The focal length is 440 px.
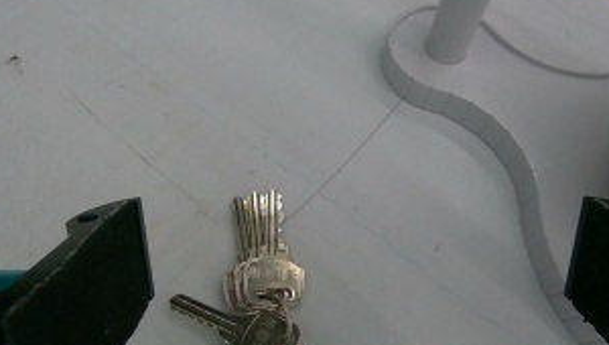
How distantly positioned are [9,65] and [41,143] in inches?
2.13

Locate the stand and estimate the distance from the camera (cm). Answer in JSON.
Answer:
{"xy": [459, 15], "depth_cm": 19.6}

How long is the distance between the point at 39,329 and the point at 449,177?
0.569 ft

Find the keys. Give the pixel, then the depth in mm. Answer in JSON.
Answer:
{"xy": [260, 303], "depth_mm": 167}

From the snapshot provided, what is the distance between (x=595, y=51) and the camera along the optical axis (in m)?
0.234

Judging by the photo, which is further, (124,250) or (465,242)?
(465,242)

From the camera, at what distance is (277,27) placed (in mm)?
242

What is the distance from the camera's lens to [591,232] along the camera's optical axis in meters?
0.085

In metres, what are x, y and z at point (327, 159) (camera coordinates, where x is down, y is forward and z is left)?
(-0.006, 0.203, -0.011)

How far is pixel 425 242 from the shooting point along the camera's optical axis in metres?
0.186

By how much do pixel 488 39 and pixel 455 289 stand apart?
0.418ft

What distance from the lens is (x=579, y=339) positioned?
6.56 inches

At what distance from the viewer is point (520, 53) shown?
218mm

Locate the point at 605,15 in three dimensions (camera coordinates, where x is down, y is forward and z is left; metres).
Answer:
(-0.088, 0.247, -0.168)

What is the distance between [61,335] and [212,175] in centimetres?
13.7

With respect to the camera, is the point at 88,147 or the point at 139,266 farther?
the point at 88,147

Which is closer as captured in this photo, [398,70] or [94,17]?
[398,70]

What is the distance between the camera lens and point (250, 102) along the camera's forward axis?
218mm

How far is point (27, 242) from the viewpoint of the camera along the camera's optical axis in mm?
183
